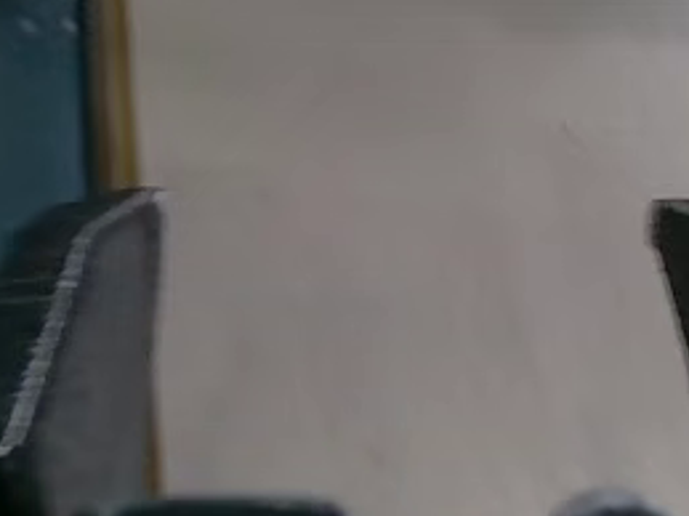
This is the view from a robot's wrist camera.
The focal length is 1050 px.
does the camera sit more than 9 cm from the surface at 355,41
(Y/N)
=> Y
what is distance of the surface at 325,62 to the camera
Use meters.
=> 0.161 m
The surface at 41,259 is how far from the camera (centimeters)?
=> 8.0 cm
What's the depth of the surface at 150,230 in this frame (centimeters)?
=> 11.9 cm
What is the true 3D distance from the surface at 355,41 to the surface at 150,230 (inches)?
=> 2.4 in
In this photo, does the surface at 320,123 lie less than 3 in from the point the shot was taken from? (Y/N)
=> N
